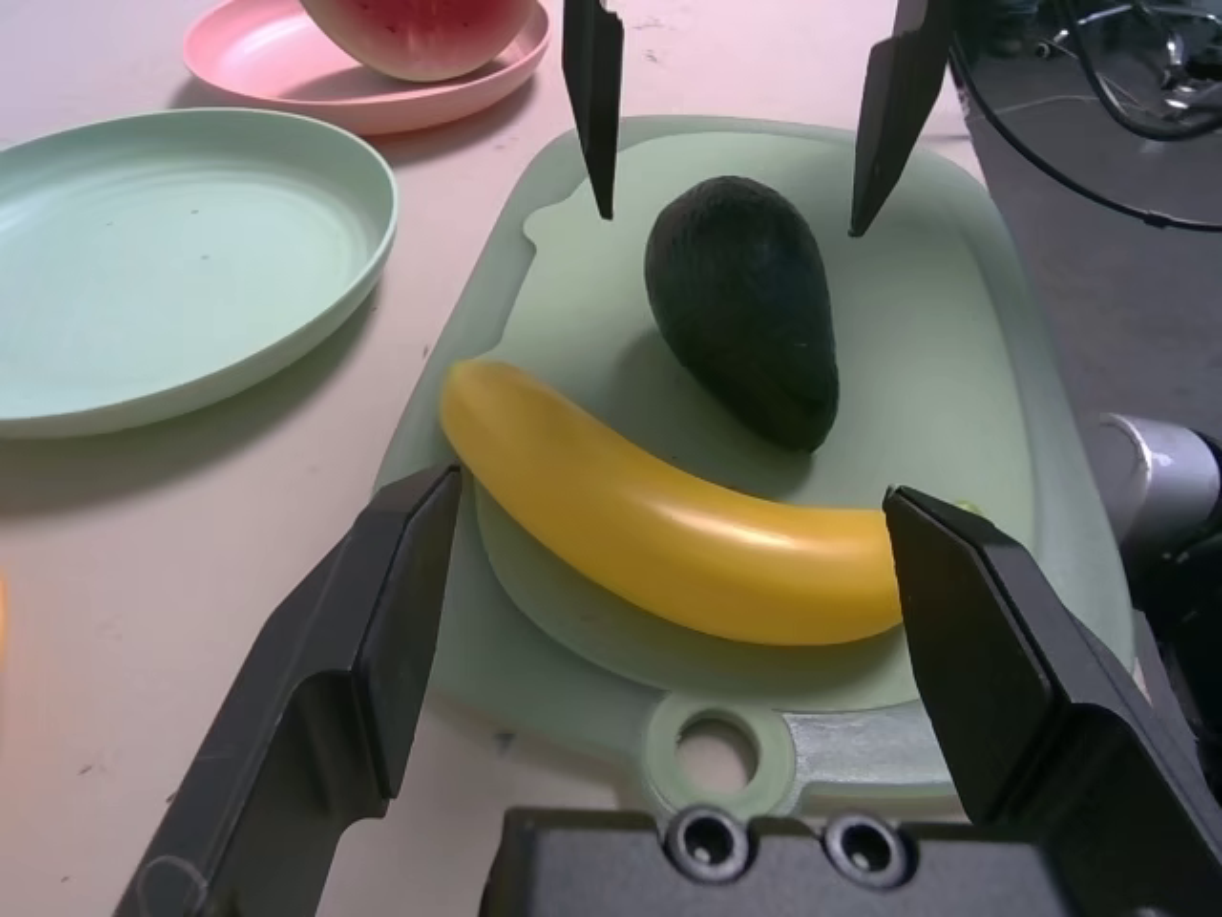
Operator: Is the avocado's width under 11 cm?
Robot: Yes.
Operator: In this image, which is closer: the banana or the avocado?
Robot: The banana.
